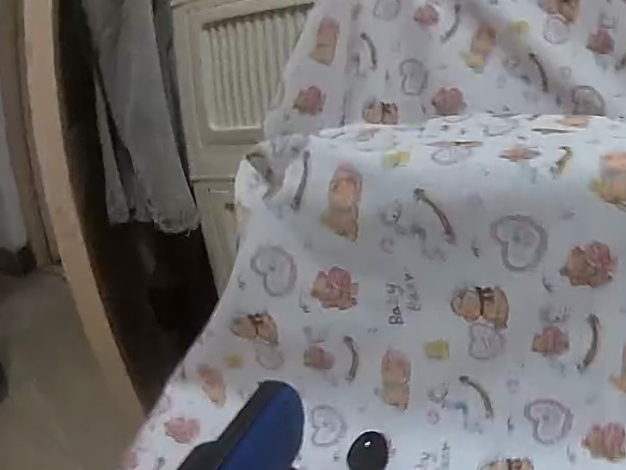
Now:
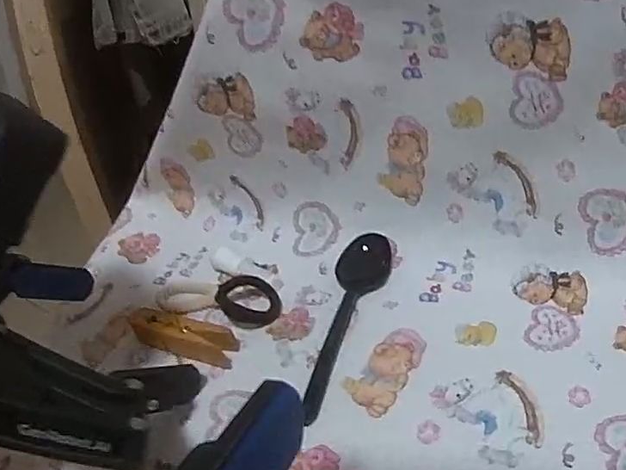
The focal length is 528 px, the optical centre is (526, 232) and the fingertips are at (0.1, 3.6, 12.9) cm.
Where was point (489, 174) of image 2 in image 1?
[457, 391]
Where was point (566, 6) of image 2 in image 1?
[503, 277]
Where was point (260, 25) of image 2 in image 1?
[280, 278]
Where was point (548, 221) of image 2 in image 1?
[502, 422]
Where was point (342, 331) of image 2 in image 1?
out of view
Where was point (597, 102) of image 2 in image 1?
[531, 340]
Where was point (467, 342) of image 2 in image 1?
out of view
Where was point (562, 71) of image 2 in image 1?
[503, 322]
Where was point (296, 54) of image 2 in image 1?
[308, 302]
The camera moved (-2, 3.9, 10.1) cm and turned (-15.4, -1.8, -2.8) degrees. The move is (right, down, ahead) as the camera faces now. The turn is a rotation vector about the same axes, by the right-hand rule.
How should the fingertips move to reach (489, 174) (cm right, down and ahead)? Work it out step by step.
Match in image 1: (457, 391)
Lens distortion: too large to triangulate
Depth by eye ≈ 26.8 cm
Right of the camera = (x − centre x) × depth ÷ focal length = (489 − 526) × 26.8 ÷ 528 = -1.9 cm
Down from the camera = (y − centre y) × depth ÷ focal length = (174 − 232) × 26.8 ÷ 528 = -2.9 cm
Offset = (right, down, depth) − fingertips = (-1.9, -2.9, 26.8) − (0.1, 3.6, 12.9) = (-2.0, -6.5, 13.9) cm
Is that point where the fingertips would close? no
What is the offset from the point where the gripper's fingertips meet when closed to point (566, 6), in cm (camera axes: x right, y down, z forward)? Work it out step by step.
Match in image 1: (503, 277)
Lens distortion: too large to triangulate
Depth by eye ≈ 21.5 cm
Right of the camera ≈ 1.7 cm
Down from the camera ≈ -9.9 cm
Offset = (right, down, depth) − fingertips = (1.7, -9.9, 21.5) − (0.1, 3.6, 12.9) = (1.6, -13.5, 8.6) cm
Is that point where the fingertips would close? no
